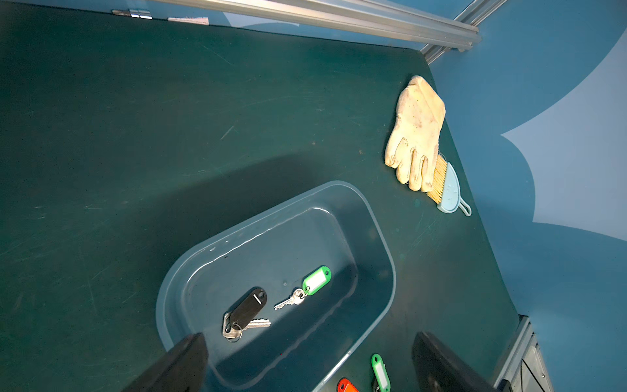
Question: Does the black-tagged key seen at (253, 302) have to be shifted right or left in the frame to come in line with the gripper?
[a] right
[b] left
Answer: [a] right

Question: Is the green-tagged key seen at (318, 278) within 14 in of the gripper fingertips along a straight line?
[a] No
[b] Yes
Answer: [b] Yes

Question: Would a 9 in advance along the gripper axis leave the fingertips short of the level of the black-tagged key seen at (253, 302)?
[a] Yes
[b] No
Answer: [b] No

